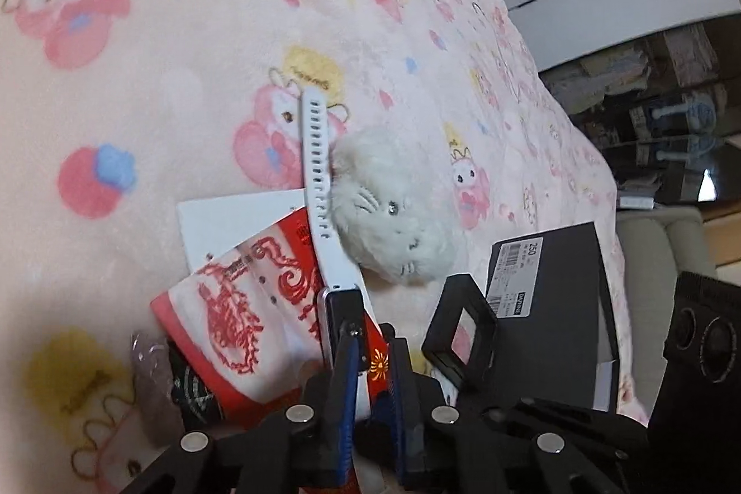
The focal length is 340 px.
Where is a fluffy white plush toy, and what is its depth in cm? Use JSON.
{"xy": [395, 226], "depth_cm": 16.5}
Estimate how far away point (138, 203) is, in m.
0.101
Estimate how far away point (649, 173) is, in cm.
165.2
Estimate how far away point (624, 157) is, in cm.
168.6
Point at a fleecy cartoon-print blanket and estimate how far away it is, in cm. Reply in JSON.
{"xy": [94, 148], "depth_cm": 8.8}
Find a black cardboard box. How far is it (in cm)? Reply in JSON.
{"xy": [546, 310], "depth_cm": 25.0}
